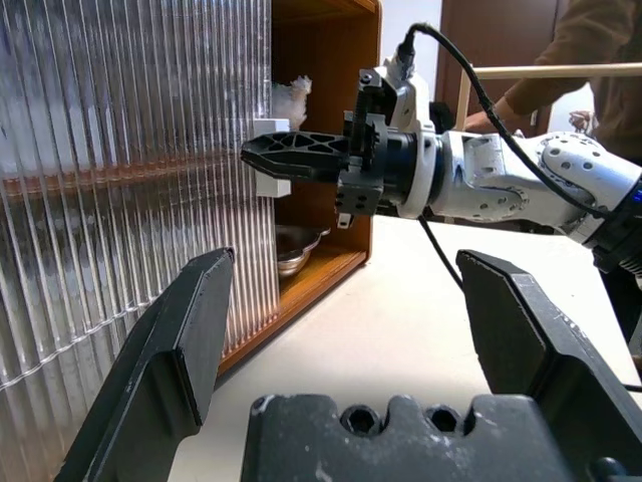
Next, the distance between point (x=23, y=182) and point (x=180, y=220). In m, please.
0.092 m

I need the actual distance from point (x=7, y=306) to point (x=122, y=226), not the on-screen one. In m, please.
0.066 m

Which is closer to the camera if you compare point (x=464, y=154) and point (x=23, y=182)?
point (x=23, y=182)

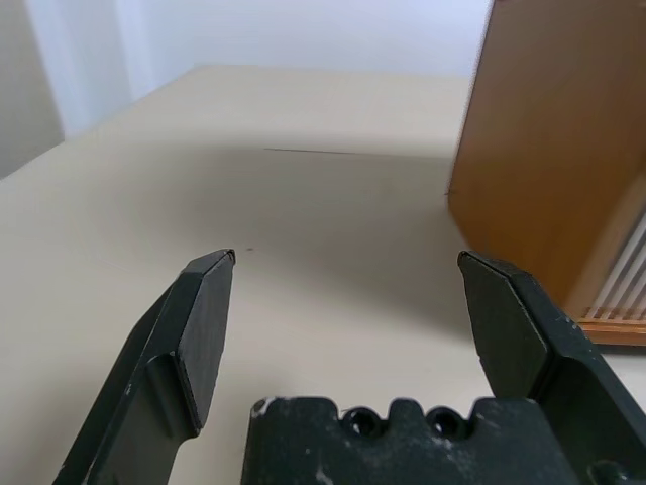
Next, the distance between point (x=19, y=457) and point (x=440, y=424). In m, please.
0.149 m

I need the actual distance from point (x=139, y=344) to point (x=518, y=390), not the on-screen one. In m, please.
0.071 m

Which is closer to the camera if you compare point (x=47, y=433) and point (x=487, y=297)?
point (x=487, y=297)

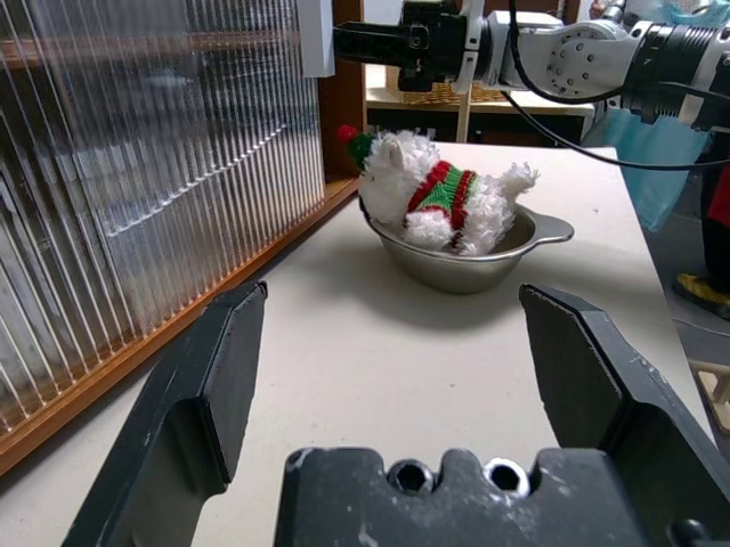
Next, the distance between point (x=228, y=218) and point (x=217, y=59). In m, please.
0.100 m

I need the actual distance from point (x=512, y=218) to point (x=213, y=450), not the on-screen one. In m, please.
0.297 m

Which is closer to the camera if you compare point (x=202, y=269) and point (x=213, y=450)?
point (x=213, y=450)

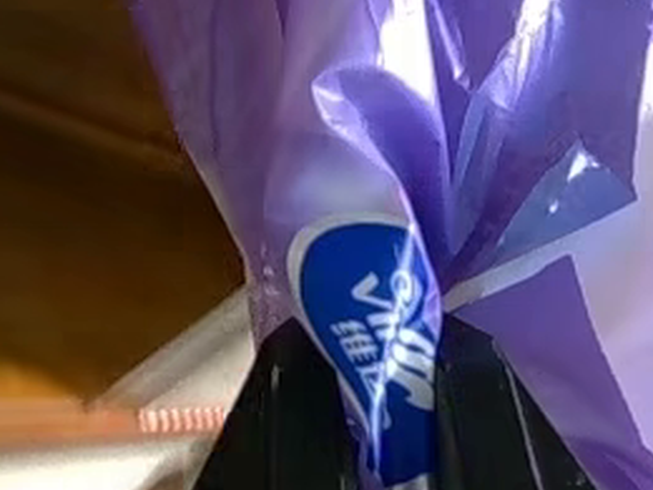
Next, the distance between point (x=164, y=18) and point (x=423, y=49). In m, please.
0.042 m

I need the actual distance from point (x=322, y=242) to point (x=506, y=317), not the on-screen one. In m, please.
0.031 m

